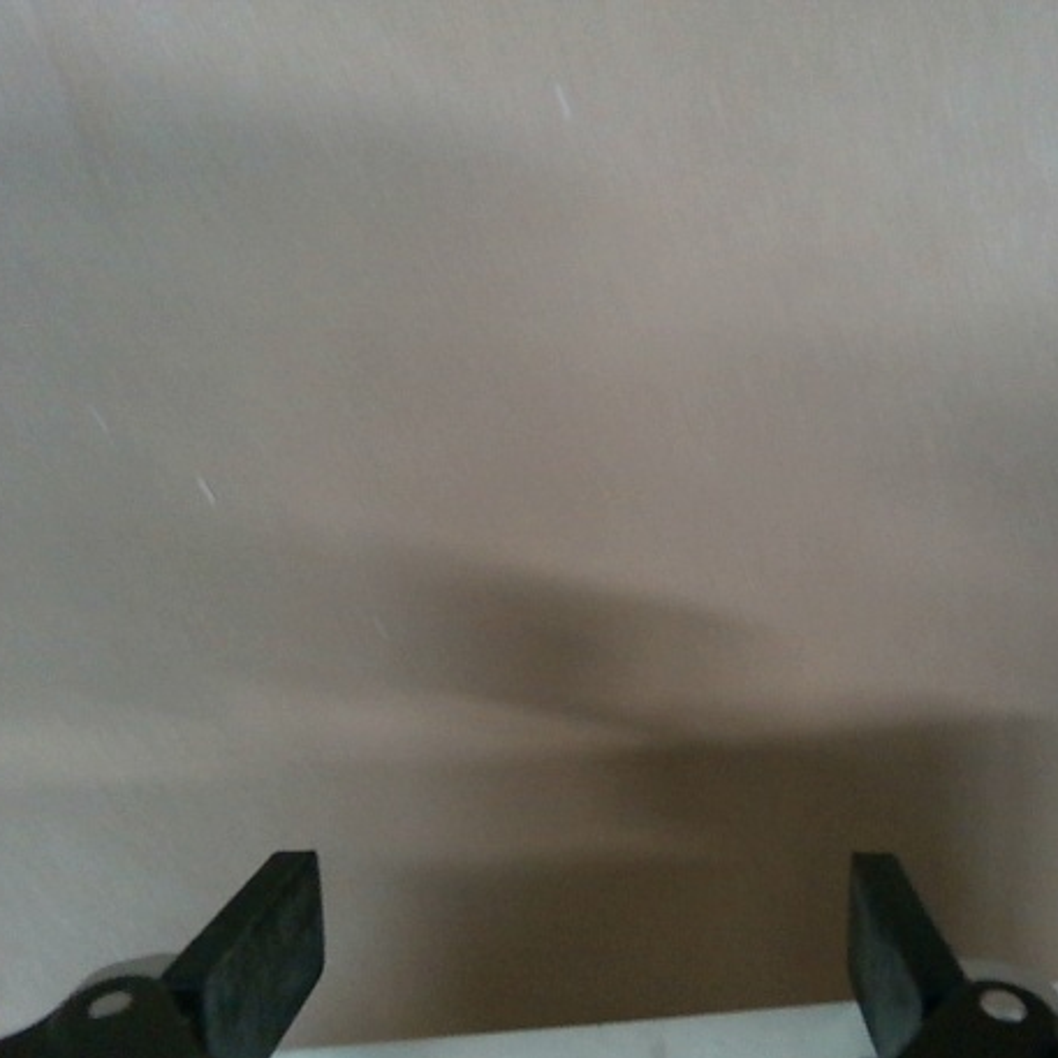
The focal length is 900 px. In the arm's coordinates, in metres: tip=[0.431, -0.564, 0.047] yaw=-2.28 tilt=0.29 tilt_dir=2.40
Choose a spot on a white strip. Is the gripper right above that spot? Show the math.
White strip: pixel (589, 1054)
Going straight down, the gripper lands at: (600, 739)
Gap right in the image ≈ 0.000 m
Gap up in the image ≈ -0.022 m
Image right, in the arm's axes = (cos(yaw), sin(yaw)) = (cos(-2.28), sin(-2.28)) = (-0.651, -0.759)
Image up, in the arm's axes = (-sin(yaw), cos(yaw)) = (0.759, -0.651)
Move = gap right × image right + gap up × image up = 0.000 × (-0.651, -0.759) + (-0.022) × (0.759, -0.651) = (-0.017, 0.014) m
Target = tip + move = (0.431, -0.564) + (-0.017, 0.014) = (0.414, -0.550) m
Length of the move = √((-0.017)² + 0.014²) = 0.022 m
Lined up (within 0.02 m)? 0.022 ≥ 0.02, so no
